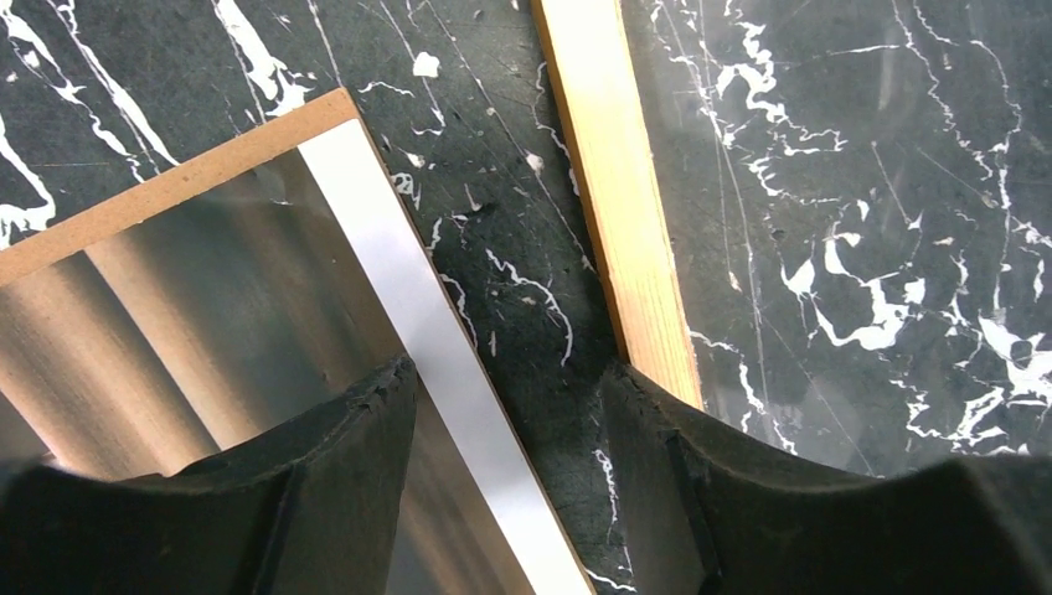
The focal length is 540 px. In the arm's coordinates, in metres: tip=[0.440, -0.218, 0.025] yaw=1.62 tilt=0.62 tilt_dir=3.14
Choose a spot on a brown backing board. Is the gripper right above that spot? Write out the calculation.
Brown backing board: pixel (578, 24)
Where the gripper would land: (506, 358)
Offset right in the picture ≈ 0.017 m
Offset up in the picture ≈ 0.087 m
Picture right, in the arm's axes = (cos(yaw), sin(yaw)) = (cos(1.62), sin(1.62)) = (-0.049, 0.999)
Picture up, in the arm's axes = (-sin(yaw), cos(yaw)) = (-0.999, -0.049)
Move = offset right × picture right + offset up × picture up = 0.017 × (-0.049, 0.999) + 0.087 × (-0.999, -0.049) = (-0.088, 0.013) m
New position = tip + move = (0.440, -0.218) + (-0.088, 0.013) = (0.352, -0.205) m
Distance to move = √((-0.088)² + 0.013²) = 0.089 m
Lined up (within 0.02 m)? 0.089 ≥ 0.02, so no
